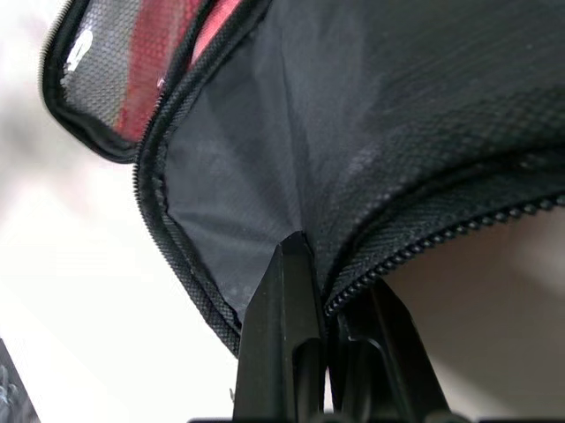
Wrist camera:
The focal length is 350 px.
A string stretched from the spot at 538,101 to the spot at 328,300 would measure 6.0 cm.
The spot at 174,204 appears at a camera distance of 13.0 cm.
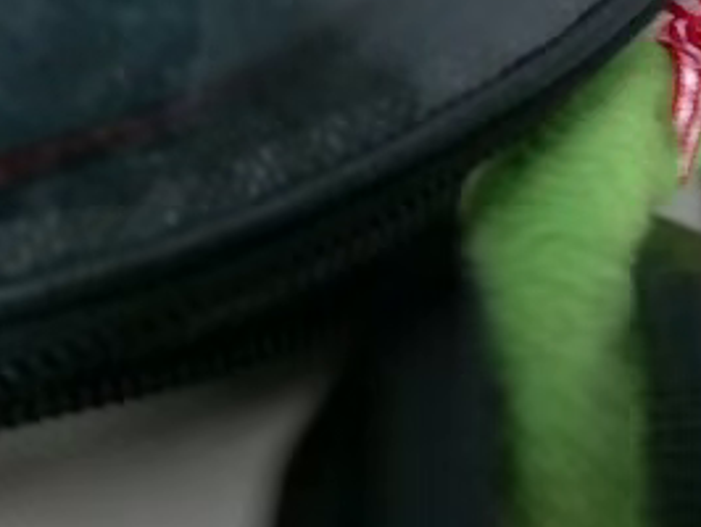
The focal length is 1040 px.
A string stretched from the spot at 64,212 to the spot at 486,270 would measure 3.1 cm.
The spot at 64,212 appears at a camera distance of 6.8 cm.
